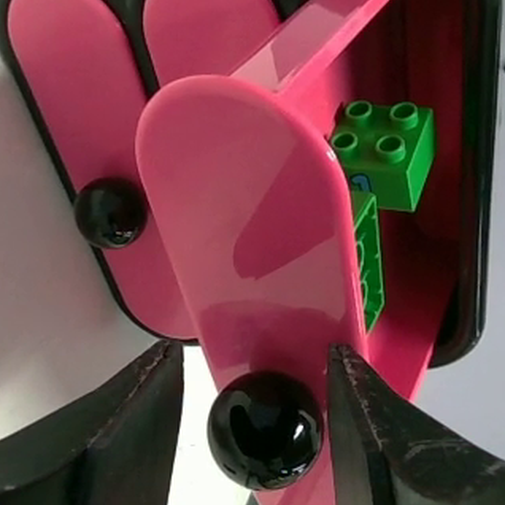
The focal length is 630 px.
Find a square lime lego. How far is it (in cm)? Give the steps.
Position in the image: (385, 143)
Opposite edges: (367, 191), (396, 105)
Size in the image = √((396 − 367)² + (191 − 105)²) = 91 px
Actual size ≈ 3.1 cm
Distance from the camera = focal length × actual size / size in the image = 630 × 3.1 / 91 = 21.5 cm
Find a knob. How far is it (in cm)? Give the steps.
Position in the image: (264, 434)
Opposite edges: (265, 372), (265, 489)
Size in the image = 489 − 372 = 117 px
Actual size ≈ 2.9 cm
Distance from the camera = focal length × actual size / size in the image = 630 × 2.9 / 117 = 15.6 cm
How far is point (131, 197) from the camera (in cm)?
24.6
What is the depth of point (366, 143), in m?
0.201
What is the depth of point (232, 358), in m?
0.165
